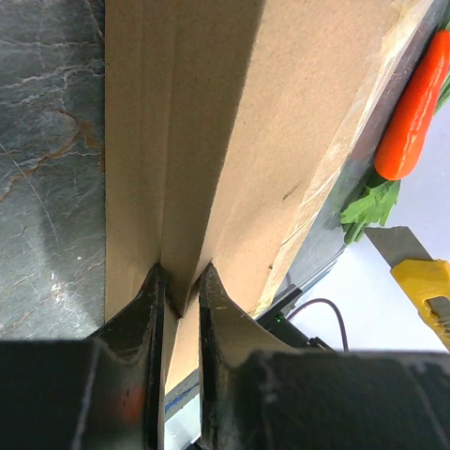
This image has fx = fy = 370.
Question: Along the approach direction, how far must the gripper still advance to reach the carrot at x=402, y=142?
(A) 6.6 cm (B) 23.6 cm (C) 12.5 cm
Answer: (B) 23.6 cm

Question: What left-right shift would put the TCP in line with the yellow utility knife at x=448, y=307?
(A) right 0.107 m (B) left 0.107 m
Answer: (A) right 0.107 m

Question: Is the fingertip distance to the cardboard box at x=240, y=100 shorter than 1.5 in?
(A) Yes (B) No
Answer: (B) No

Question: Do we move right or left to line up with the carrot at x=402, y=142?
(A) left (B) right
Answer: (B) right

